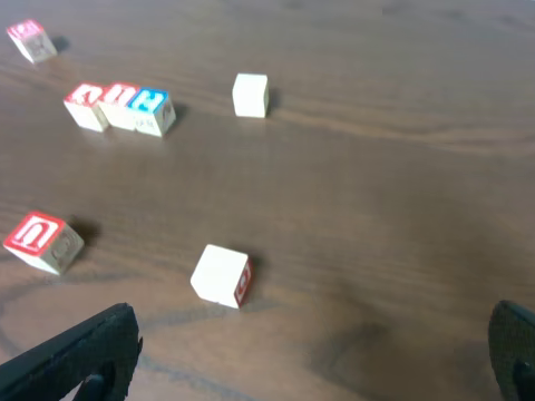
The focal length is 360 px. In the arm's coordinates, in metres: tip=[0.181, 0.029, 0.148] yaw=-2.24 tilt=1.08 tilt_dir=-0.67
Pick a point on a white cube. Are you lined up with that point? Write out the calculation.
White cube: pixel (220, 280)
Where the gripper would land if lowered straight down: below the picture
Gap right in the picture ≈ -0.056 m
Gap up in the picture ≈ 0.071 m
Picture right, in the arm's axes = (cos(yaw), sin(yaw)) = (cos(-2.24), sin(-2.24)) = (-0.620, -0.784)
Picture up, in the arm's axes = (-sin(yaw), cos(yaw)) = (0.784, -0.620)
Move = gap right · picture right + gap up · picture up = -0.056 · (-0.620, -0.784) + 0.071 · (0.784, -0.620) = (0.090, 0.000) m
New position = tip + move = (0.181, 0.029) + (0.090, 0.000) = (0.271, 0.029) m
Distance to move = √(0.090² + 0.000²) = 0.090 m
Lined up (within 0.02 m)? 0.090 ≥ 0.02, so no
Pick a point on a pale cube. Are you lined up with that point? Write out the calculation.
Pale cube: pixel (45, 241)
Where the gripper would land if lowered straight down: below the picture
Gap right in the picture ≈ -0.182 m
Gap up in the picture ≈ 0.097 m
Picture right, in the arm's axes = (cos(yaw), sin(yaw)) = (cos(-2.24), sin(-2.24)) = (-0.620, -0.784)
Picture up, in the arm's axes = (-sin(yaw), cos(yaw)) = (0.784, -0.620)
Move = gap right · picture right + gap up · picture up = -0.182 · (-0.620, -0.784) + 0.097 · (0.784, -0.620) = (0.189, 0.083) m
New position = tip + move = (0.181, 0.029) + (0.189, 0.083) = (0.370, 0.112) m
Distance to move = √(0.189² + 0.083²) = 0.206 m
Lined up (within 0.02 m)? 0.206 ≥ 0.02, so no
